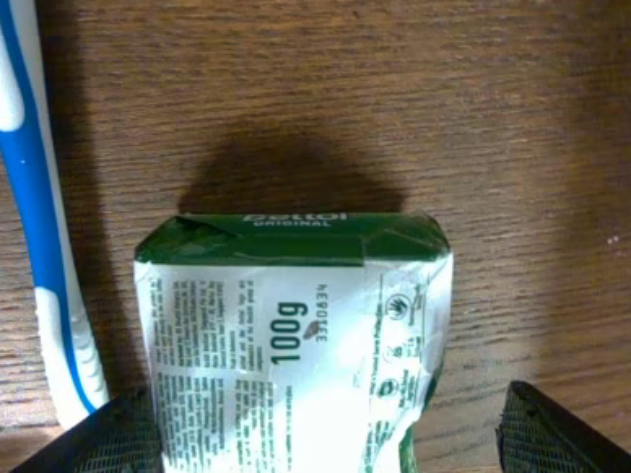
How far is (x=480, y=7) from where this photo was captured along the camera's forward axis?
3.90 inches

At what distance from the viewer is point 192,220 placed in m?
0.097

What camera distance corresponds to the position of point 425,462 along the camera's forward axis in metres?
0.136

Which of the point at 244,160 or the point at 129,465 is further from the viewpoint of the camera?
the point at 244,160

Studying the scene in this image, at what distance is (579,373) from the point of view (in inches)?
5.05

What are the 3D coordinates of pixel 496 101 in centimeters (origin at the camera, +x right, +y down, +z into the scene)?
(3.7, -2.7, 10.5)

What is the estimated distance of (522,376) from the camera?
128mm

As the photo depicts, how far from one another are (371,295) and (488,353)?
59 millimetres

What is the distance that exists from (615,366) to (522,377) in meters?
0.023

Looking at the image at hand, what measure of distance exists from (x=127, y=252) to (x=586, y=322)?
10.6cm

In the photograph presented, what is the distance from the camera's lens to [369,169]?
0.359ft

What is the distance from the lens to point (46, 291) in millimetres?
105

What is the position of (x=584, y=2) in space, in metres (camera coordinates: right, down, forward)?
(0.052, -0.045, 0.099)

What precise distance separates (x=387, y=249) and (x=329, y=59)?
0.042m

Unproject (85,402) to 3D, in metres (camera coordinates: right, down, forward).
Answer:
(-0.049, 0.035, 0.115)

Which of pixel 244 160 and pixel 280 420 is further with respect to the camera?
pixel 244 160

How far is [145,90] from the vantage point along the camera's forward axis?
0.339ft

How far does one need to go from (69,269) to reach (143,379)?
0.034 meters

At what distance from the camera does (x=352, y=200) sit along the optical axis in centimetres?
11.2

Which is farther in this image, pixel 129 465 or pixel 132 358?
pixel 132 358
